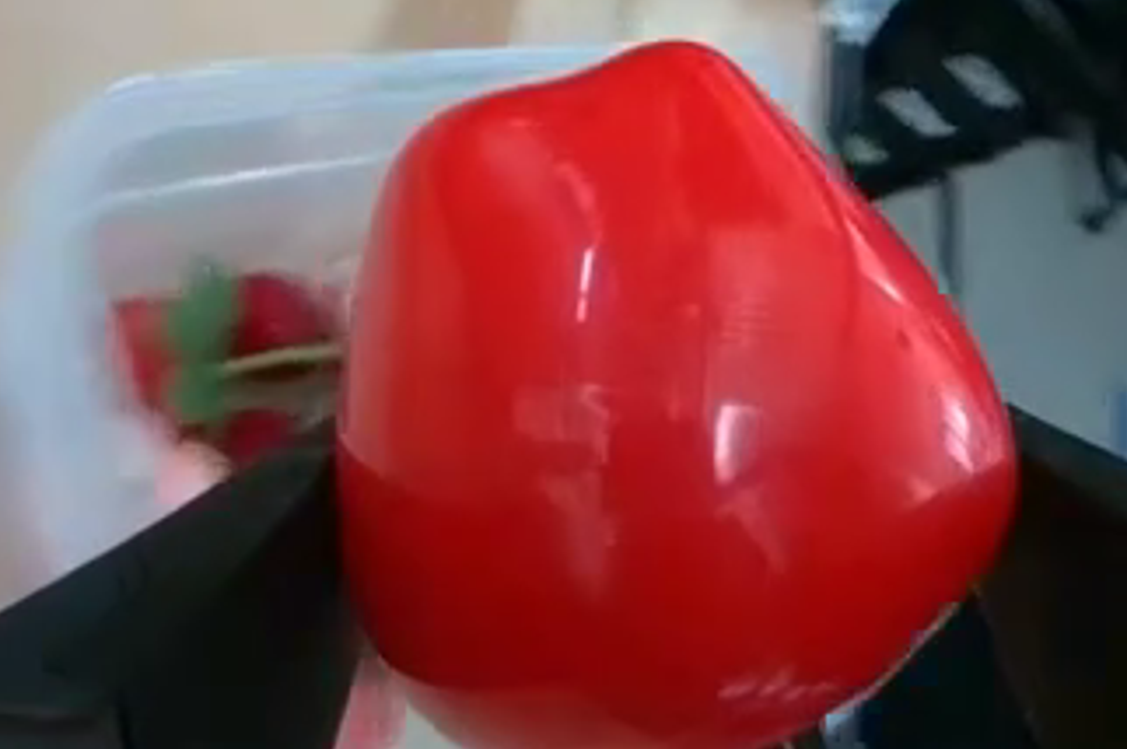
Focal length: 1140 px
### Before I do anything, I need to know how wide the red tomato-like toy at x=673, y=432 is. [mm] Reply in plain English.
Width-wise, the red tomato-like toy at x=673, y=432 comes in at 50 mm.

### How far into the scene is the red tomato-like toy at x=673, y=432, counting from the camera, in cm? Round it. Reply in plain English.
Seen from the camera, the red tomato-like toy at x=673, y=432 lies at a depth of 8 cm.

